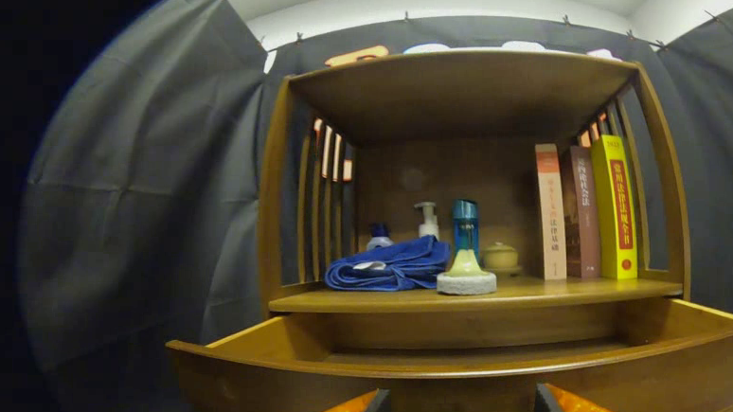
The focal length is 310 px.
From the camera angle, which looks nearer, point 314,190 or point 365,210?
point 314,190

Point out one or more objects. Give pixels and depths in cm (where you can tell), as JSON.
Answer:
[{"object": "drawer", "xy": [471, 364]}, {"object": "blue towel", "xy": [390, 264], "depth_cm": 47.6}]

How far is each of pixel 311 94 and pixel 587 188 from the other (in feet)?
1.760

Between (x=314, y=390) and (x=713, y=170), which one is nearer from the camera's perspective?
(x=314, y=390)

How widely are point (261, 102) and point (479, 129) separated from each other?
4.033 ft

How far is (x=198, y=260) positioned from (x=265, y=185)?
72.7cm

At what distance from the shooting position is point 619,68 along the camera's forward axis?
0.332m

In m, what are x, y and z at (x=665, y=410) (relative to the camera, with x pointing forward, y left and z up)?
(0.082, -0.184, -0.144)

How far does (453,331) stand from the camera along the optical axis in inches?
17.95

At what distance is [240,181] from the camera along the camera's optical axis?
1.215 metres

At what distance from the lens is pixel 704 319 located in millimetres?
152

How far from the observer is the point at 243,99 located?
1371mm

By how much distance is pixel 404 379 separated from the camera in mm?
145

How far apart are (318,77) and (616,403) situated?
593 millimetres

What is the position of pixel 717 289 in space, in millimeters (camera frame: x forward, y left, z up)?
(548, -1281, -266)

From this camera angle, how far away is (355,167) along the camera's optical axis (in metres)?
0.794

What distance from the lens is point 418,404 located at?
0.455ft

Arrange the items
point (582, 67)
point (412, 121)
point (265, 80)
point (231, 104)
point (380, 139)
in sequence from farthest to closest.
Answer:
1. point (265, 80)
2. point (231, 104)
3. point (380, 139)
4. point (412, 121)
5. point (582, 67)
